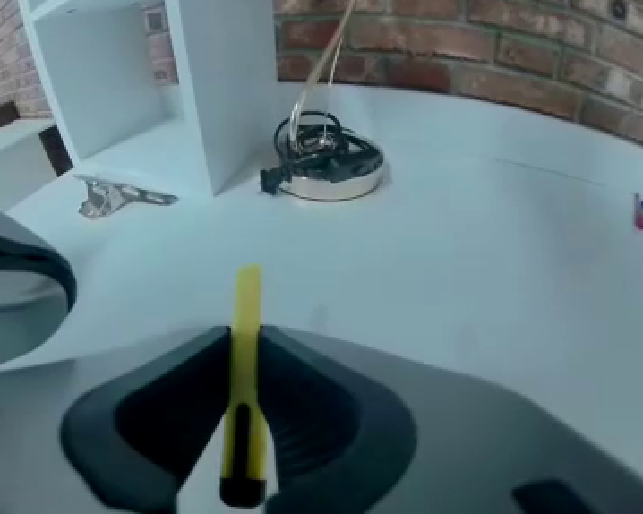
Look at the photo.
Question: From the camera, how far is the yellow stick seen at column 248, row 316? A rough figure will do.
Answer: It's about 123 mm away.

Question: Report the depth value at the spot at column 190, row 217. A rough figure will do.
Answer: Approximately 257 mm.

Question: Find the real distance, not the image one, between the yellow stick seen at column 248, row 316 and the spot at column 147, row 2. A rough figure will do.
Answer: Straight line: 527 mm.

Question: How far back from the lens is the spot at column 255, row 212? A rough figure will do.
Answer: Depth: 271 mm.

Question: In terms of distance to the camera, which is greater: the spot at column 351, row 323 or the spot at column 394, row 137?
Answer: It would be the spot at column 394, row 137.

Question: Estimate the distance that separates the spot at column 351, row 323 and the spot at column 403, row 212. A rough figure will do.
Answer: It's about 145 mm.

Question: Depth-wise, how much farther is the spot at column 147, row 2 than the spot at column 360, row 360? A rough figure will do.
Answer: 79 mm more distance.

